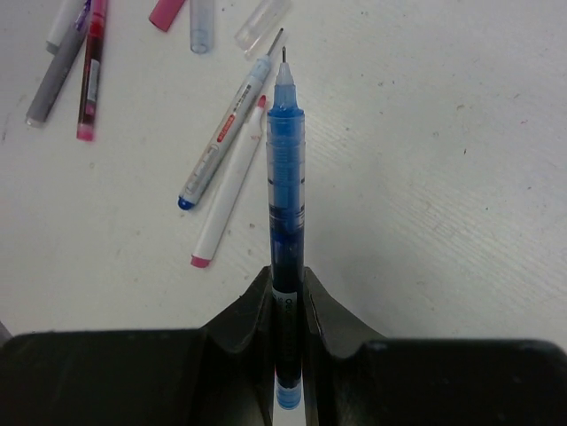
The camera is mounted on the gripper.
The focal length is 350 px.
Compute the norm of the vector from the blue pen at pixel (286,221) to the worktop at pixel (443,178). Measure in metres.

~0.124 m.

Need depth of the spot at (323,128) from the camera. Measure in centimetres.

~20.4 cm.

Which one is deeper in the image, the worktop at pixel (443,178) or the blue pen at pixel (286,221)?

The worktop.

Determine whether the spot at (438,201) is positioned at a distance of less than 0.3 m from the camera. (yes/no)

Yes.

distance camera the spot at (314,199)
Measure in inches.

~8.0 in.

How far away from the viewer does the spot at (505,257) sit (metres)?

~0.174 m.

